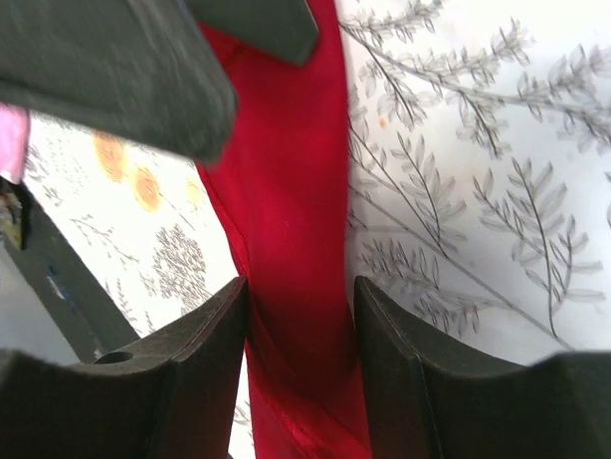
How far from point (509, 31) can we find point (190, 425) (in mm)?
121

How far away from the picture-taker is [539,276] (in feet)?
0.372

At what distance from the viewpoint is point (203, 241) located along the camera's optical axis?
8.15 inches

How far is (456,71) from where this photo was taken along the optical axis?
0.113 meters

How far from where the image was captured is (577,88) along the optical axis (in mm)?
98

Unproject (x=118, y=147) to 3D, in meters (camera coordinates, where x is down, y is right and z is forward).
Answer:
(-0.049, -0.112, 0.234)

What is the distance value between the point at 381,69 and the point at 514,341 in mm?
97

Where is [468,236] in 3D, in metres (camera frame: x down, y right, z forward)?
(0.002, 0.051, 0.123)

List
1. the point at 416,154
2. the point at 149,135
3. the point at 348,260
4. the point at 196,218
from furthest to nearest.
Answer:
the point at 196,218 → the point at 348,260 → the point at 416,154 → the point at 149,135

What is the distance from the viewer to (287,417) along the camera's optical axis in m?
0.141

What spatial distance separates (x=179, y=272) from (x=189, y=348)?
0.156m

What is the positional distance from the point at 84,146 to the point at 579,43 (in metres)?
0.270

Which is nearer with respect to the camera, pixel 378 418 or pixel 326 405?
pixel 378 418

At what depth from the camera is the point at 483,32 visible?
107 millimetres

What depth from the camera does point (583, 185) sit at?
0.334 feet

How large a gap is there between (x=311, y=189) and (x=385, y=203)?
2.7cm

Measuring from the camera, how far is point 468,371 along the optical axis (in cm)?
6.2

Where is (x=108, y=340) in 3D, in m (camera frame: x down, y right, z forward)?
(0.091, -0.162, 0.319)

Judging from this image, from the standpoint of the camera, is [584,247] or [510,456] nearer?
[510,456]

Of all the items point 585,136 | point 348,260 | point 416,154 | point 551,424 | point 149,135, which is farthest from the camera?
point 348,260

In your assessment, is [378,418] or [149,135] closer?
[149,135]

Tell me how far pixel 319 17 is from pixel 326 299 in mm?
93

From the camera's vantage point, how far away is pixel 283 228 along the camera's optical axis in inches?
5.24
